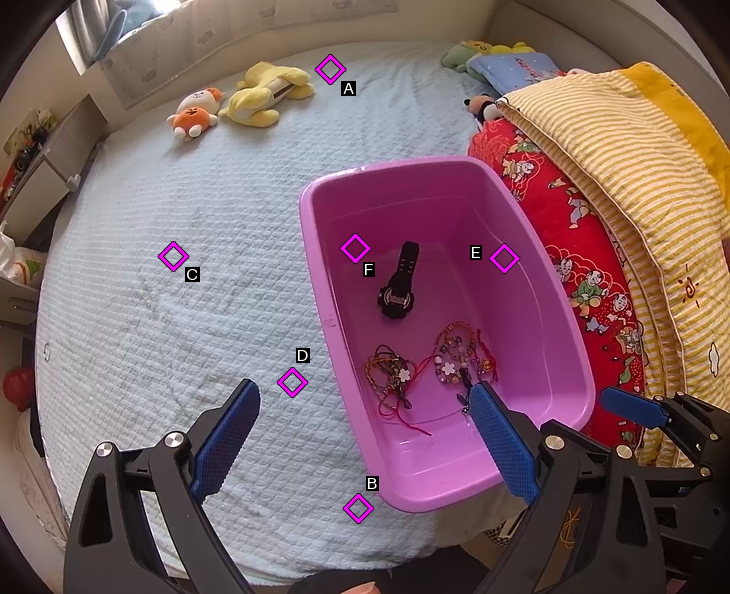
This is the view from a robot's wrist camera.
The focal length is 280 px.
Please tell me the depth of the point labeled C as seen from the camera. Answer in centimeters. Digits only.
46.5
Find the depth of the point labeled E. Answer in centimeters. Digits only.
33.6
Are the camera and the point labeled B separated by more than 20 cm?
Yes.
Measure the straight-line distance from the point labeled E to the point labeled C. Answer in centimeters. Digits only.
59.0
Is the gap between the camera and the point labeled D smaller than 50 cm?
Yes.
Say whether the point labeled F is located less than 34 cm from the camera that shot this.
No.
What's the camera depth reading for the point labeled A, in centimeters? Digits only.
68.2
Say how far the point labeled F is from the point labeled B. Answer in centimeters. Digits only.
40.1
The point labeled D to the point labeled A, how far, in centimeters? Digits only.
94.7
